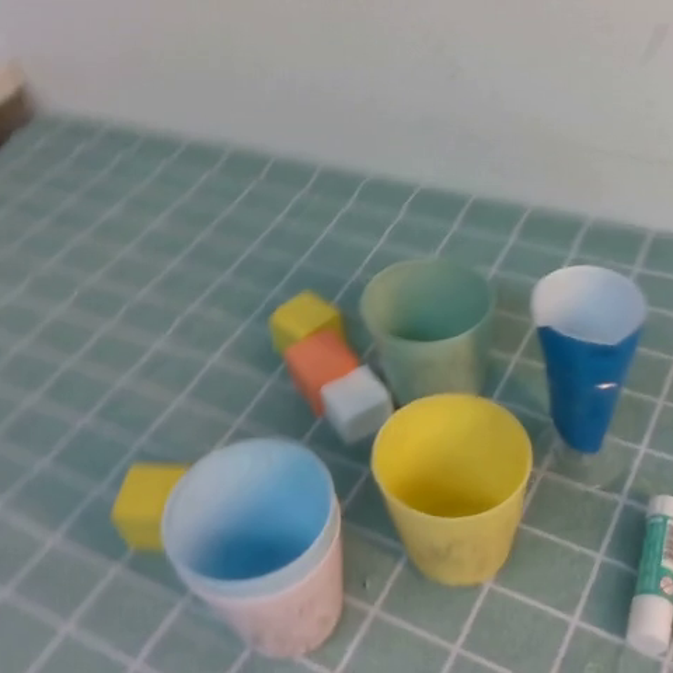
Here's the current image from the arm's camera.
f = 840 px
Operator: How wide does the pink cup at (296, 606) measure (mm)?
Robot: around 81 mm
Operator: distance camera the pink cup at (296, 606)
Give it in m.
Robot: around 0.388 m
